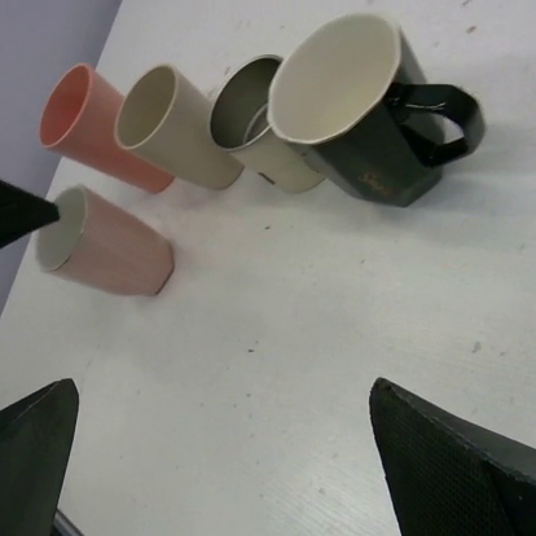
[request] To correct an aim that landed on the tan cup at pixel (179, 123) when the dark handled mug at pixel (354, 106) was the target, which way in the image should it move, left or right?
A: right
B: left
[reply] A
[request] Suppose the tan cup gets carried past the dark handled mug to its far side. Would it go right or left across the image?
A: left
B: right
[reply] B
